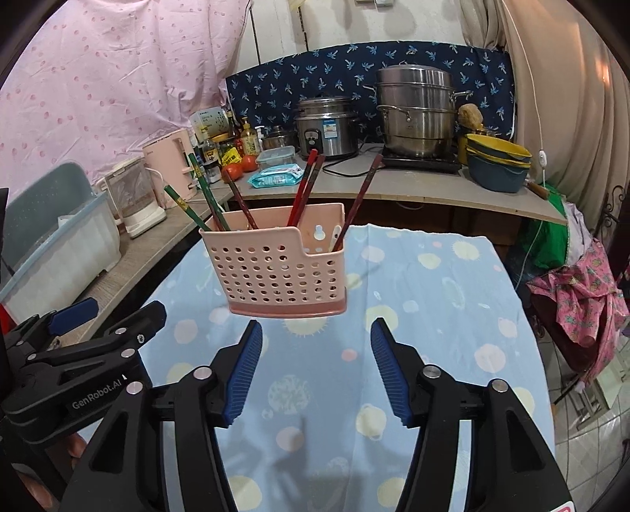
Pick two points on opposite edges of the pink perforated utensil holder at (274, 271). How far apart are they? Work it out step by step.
Actual size ≈ 15.8 cm
Edges: (270, 207), (278, 317)
Size in the image = √((278 - 270)² + (317 - 207)²) = 110 px
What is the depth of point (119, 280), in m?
0.414
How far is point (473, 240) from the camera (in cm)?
45.1
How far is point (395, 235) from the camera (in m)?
0.490
